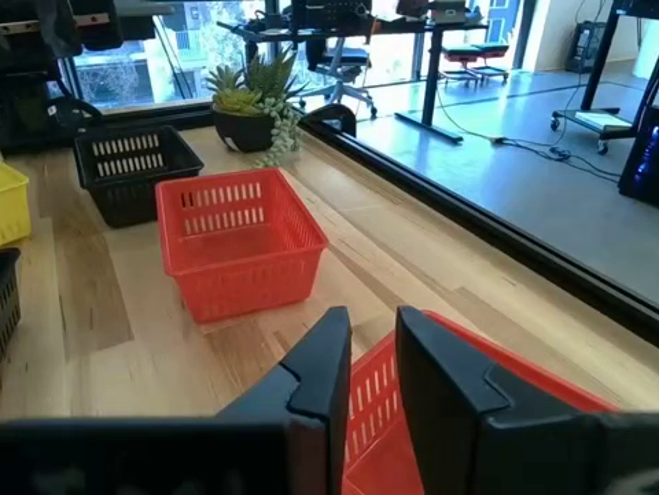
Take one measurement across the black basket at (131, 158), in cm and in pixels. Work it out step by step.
Actual span ≈ 11.4 cm
Edges: (82, 185), (199, 160)
Apparent span = √((199 − 82)² + (185 − 160)²) = 120 px
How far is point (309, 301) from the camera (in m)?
0.349
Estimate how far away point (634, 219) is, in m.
2.389
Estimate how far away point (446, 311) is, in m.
0.345
